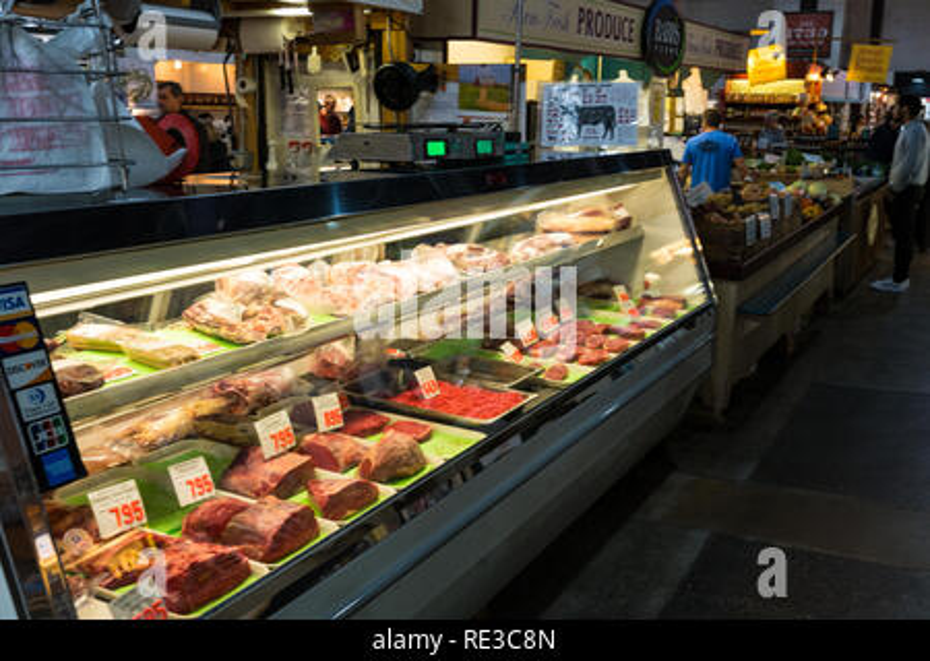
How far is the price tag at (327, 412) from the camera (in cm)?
285.2
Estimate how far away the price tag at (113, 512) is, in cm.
212.5
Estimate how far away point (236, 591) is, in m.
1.98
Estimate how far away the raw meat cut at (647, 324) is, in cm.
430.9
